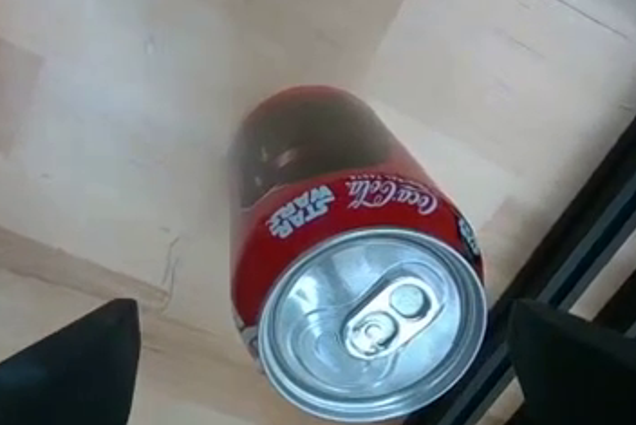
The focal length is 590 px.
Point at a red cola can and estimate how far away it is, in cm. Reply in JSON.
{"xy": [356, 268], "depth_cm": 13.1}
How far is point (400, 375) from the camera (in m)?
0.144
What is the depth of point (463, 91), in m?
0.242
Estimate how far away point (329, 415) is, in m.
0.146
